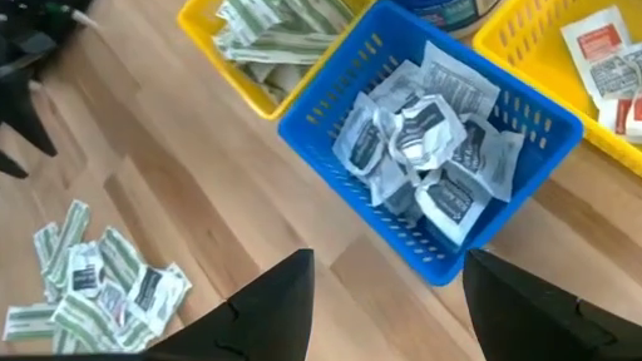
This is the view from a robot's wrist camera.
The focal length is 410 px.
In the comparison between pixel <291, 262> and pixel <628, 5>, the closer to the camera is pixel <291, 262>.
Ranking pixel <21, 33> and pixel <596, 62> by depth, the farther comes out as pixel <21, 33>.
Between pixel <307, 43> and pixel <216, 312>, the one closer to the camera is pixel <216, 312>.
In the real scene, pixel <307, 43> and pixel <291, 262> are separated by 24.4 centimeters, point to point.
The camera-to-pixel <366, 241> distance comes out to 29.3 centimeters.
